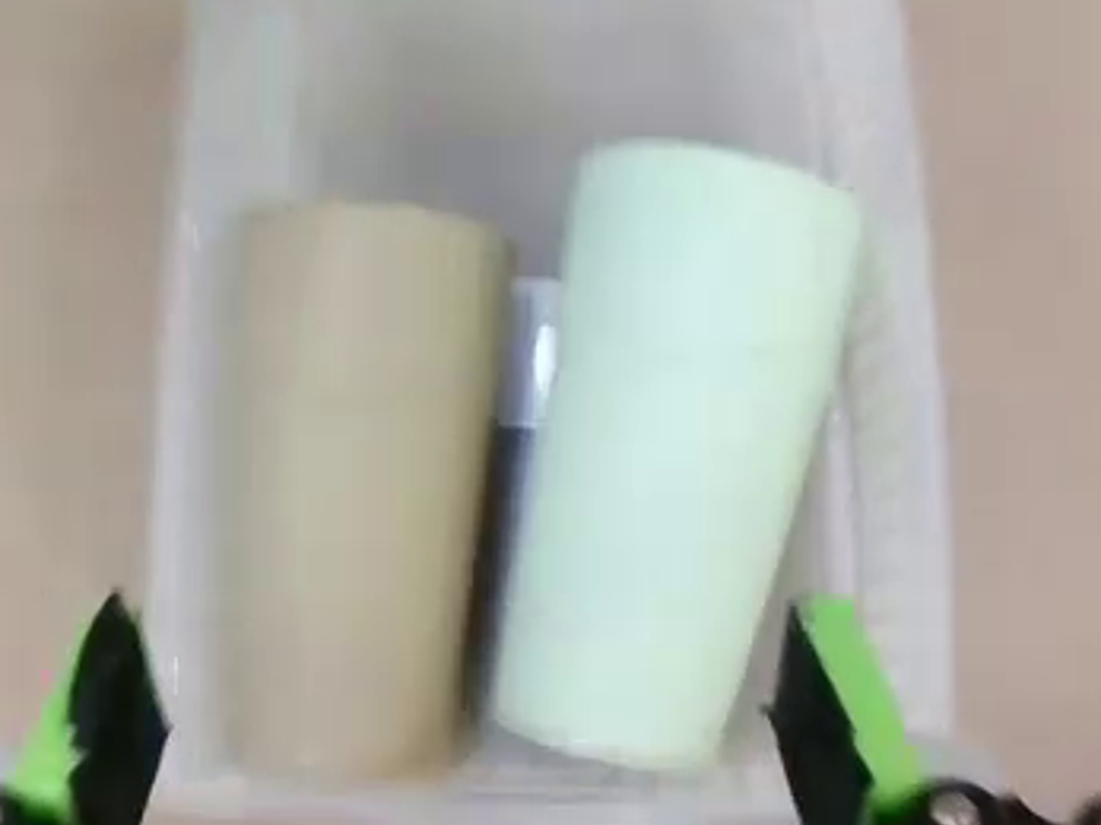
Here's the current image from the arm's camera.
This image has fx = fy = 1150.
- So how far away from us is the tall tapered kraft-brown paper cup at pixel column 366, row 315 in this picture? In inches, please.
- 11.4 in
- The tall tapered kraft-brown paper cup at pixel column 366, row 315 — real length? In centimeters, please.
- 15.0 cm
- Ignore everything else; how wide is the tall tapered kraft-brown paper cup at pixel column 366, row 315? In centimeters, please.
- 6.7 cm
